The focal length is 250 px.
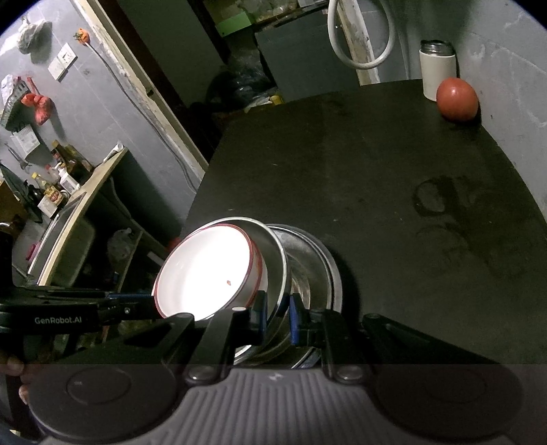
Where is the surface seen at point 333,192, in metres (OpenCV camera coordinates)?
(0.066, -0.051, 0.308)

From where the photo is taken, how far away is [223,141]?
509mm

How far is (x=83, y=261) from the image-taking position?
0.777 metres

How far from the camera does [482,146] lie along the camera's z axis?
10.21 inches

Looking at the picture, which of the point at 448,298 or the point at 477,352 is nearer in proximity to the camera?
the point at 477,352

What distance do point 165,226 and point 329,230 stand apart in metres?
1.246

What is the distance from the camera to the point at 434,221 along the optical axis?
0.232m

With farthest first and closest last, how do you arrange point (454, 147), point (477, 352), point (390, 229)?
point (454, 147), point (390, 229), point (477, 352)

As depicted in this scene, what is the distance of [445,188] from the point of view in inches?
9.81

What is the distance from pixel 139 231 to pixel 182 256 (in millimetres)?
1169

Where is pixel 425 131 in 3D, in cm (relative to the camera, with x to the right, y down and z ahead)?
(21.9, -15.5, 31.6)

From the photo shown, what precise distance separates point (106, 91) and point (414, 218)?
41.26 inches

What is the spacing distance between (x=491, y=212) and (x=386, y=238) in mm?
133

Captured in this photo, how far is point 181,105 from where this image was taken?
2.968 ft

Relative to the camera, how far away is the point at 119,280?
3.247 ft

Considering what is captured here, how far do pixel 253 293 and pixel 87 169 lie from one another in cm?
127.1

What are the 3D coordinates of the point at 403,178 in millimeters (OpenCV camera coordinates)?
(152, -68, 280)

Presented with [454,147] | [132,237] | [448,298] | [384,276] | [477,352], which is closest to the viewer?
[477,352]

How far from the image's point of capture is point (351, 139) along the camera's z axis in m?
0.361

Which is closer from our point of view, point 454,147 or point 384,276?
point 384,276

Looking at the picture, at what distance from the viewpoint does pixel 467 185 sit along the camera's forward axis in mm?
239

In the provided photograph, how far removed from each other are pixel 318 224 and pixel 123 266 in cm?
108.9

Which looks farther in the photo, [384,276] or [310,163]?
[310,163]
